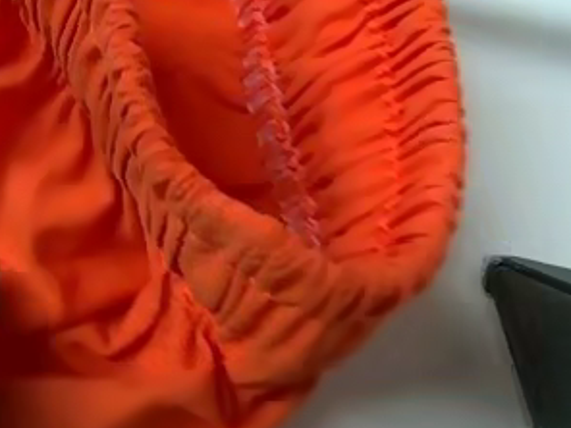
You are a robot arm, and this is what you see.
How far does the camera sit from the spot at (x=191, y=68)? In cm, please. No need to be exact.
approx. 10 cm
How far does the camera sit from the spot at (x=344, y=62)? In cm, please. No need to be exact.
approx. 9 cm
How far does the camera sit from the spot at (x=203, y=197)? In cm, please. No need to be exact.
approx. 7 cm
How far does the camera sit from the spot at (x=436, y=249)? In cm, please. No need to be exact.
approx. 8 cm
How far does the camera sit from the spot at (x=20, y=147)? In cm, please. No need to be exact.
approx. 10 cm
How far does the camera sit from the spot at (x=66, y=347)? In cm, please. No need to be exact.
approx. 9 cm
